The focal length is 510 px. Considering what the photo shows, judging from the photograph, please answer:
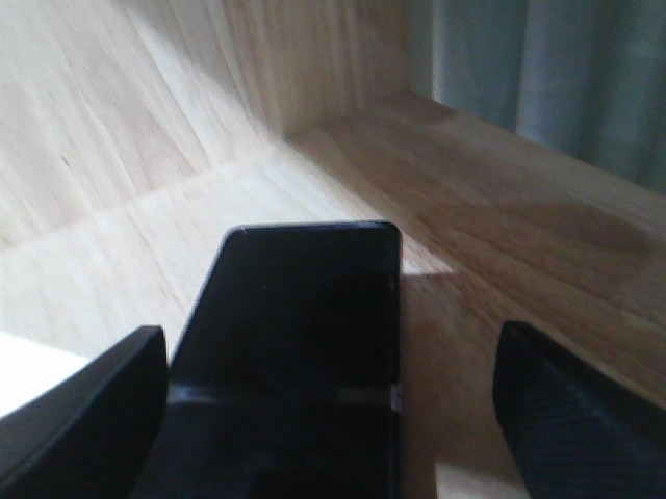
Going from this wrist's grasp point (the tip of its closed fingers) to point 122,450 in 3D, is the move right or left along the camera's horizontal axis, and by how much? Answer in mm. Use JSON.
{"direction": "left", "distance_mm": 36}

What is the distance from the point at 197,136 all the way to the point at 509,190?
16.4cm

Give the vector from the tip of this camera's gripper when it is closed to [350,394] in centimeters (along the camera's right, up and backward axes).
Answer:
(0.5, -1.8, -3.1)

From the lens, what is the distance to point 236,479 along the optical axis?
5.59 inches

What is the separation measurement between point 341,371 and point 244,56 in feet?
0.585

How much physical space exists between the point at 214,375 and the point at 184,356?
0.035m

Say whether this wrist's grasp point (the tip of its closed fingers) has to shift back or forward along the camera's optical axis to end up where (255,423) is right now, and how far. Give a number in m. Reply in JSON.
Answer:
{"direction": "forward", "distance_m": 0.029}

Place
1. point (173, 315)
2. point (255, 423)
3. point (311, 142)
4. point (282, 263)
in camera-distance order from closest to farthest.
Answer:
point (255, 423)
point (282, 263)
point (173, 315)
point (311, 142)

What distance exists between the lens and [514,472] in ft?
0.338

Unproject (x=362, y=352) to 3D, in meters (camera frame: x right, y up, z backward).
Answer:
(0.009, -0.037, -0.159)

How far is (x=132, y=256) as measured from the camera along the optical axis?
253mm

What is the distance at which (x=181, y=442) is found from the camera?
0.143 metres

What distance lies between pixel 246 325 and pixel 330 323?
0.028 metres

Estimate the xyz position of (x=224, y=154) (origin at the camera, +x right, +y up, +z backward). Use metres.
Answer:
(-0.059, 0.042, -0.279)

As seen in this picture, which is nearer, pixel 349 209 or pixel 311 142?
pixel 349 209

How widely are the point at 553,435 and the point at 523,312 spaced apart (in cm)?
12.2

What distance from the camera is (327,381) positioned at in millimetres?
157

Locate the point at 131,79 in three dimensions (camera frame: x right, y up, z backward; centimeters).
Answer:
(-9.4, 7.0, -24.1)

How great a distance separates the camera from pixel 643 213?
0.801ft

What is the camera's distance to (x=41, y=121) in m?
0.227

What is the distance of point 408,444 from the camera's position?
170 millimetres

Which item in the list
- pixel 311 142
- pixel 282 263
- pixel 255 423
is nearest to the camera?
pixel 255 423

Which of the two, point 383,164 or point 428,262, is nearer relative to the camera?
point 428,262

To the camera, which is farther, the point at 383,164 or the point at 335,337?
the point at 383,164

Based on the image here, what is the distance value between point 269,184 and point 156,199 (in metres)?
0.060

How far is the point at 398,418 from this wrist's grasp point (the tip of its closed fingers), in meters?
0.041

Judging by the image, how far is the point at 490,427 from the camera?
4.49 inches
